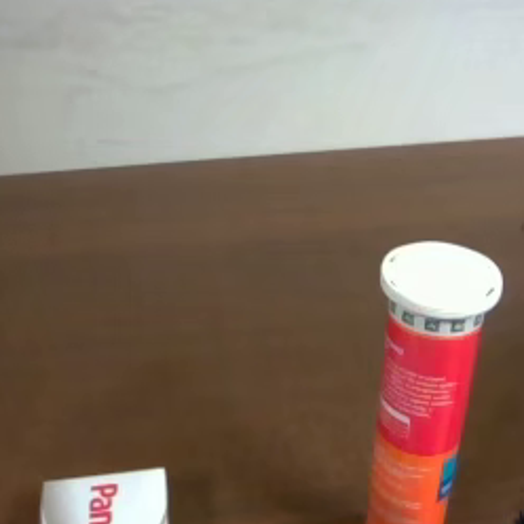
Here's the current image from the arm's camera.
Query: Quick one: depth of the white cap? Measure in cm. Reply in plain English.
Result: In camera coordinates, the white cap has a depth of 20.0 centimetres.
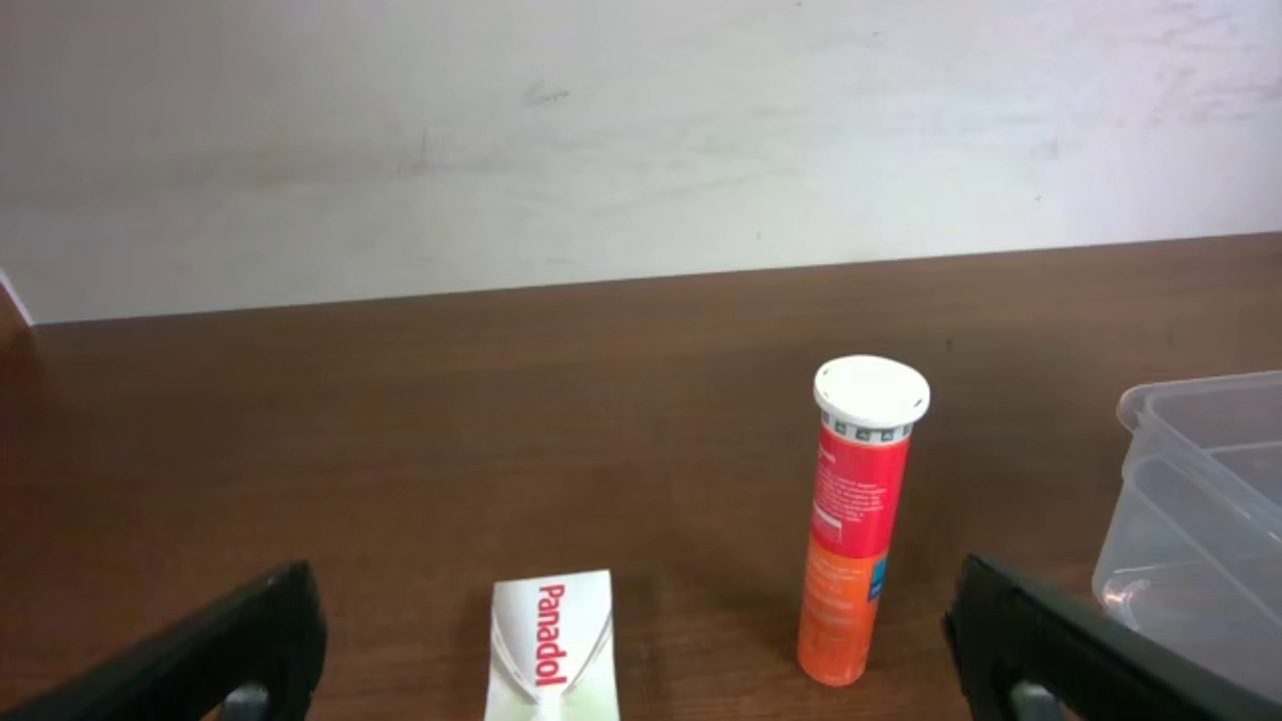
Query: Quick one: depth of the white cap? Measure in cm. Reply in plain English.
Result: In camera coordinates, the white cap has a depth of 19.9 centimetres.
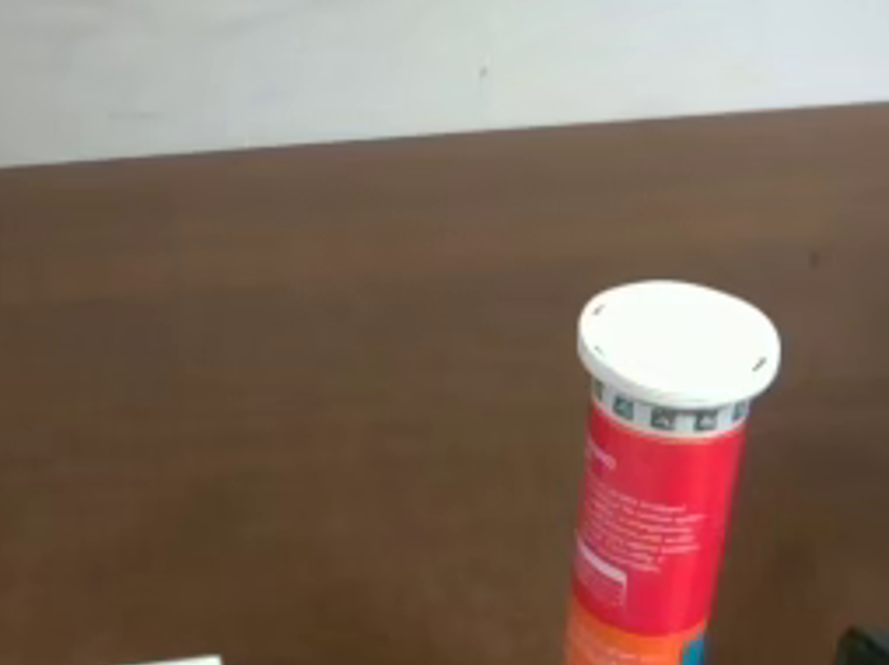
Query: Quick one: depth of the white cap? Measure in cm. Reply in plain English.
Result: In camera coordinates, the white cap has a depth of 20.0 centimetres.
